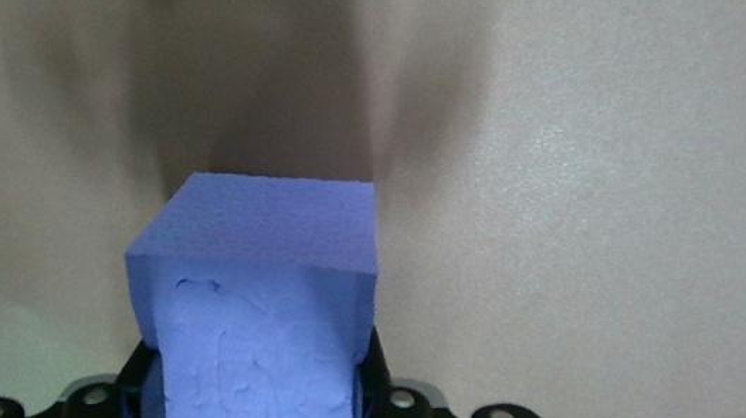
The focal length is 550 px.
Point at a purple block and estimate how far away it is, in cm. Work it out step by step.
Location: (251, 271)
Edge pixels: (138, 321), (369, 334)
Size in pixels = sqrt((369 - 138)^2 + (334 - 321)^2) = 231 px
Physical size ≈ 5.5 cm
Depth = focal length * physical size / size in pixels = 550 * 5.5 / 231 = 13.1 cm
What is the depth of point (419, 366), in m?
0.196
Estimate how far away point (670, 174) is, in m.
0.153
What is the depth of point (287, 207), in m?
0.154
